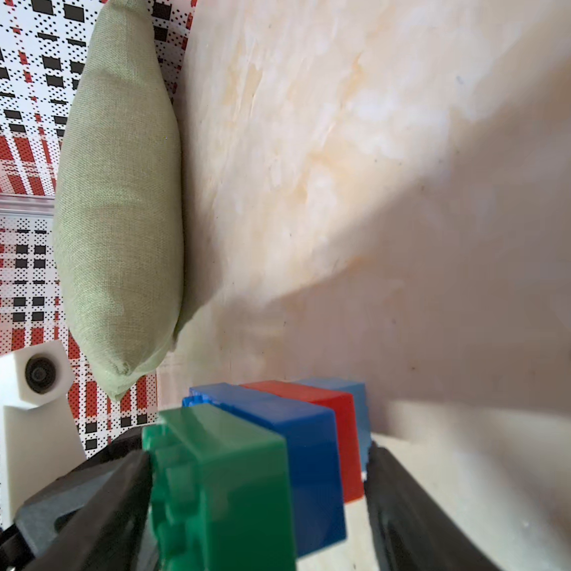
[request] True or false: from the camera, it is false that the blue brick @ x=299, y=420 is right of the green studded plastic brick @ x=196, y=527?
[reply] False.
[request] If a marble started at the green studded plastic brick @ x=196, y=527 and rolled straight toward the right edge of the photo, would it cross the photo's centre line?
[reply] Yes.
